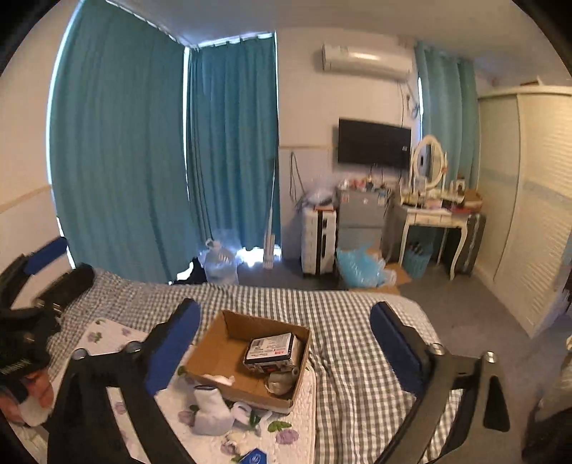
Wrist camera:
The estimated distance from the spot at pixel <257, 92> to the tissue pack at <270, 351> is 2.14 m.
In this image, the depth of the spot at pixel <268, 92> is roughly 1.78 m.
From where the picture was taken, the tissue pack at <270, 351> is about 0.43 m away.
The distance between the lens and the spot at pixel <257, 92> is 1.77 m.
Measured from the camera, the spot at pixel <287, 111> is 1.80 m away.
Between the spot at pixel <178, 85> and the spot at pixel <135, 320>, the one closer to the camera is the spot at pixel <135, 320>.
Measured in 3D, the distance from the spot at pixel <268, 92> to the spot at pixel <387, 238> is 1.82 m.
Looking through the camera, the spot at pixel <421, 246> is about 1.86 m away.
